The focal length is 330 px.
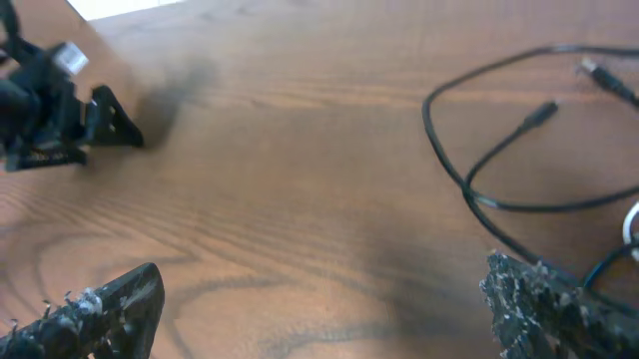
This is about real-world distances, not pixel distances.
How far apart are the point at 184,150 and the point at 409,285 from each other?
0.928 feet

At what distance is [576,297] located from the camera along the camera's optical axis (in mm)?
68

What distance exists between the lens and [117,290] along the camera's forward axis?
0.08 meters

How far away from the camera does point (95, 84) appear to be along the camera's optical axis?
1.873 ft

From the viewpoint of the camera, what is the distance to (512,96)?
0.27 meters

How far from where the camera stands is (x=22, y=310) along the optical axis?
0.972ft

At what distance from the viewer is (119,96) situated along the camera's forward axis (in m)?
0.51

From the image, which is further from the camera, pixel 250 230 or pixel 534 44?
pixel 534 44

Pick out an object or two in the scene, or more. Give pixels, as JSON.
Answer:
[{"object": "black cord", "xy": [425, 113]}]

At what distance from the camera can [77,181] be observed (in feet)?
1.30

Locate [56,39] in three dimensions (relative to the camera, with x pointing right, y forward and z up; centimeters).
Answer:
(-69.5, 85.7, 37.1)

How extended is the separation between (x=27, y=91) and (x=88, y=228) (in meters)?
0.15

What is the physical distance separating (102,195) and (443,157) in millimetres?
361

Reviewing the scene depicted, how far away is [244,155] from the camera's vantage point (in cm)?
32.8

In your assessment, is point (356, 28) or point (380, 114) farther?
point (356, 28)

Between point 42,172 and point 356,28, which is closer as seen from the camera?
point 356,28

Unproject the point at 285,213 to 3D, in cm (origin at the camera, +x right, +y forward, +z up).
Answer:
(-2.6, 26.8, -2.9)

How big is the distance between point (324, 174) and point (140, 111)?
32.6 cm
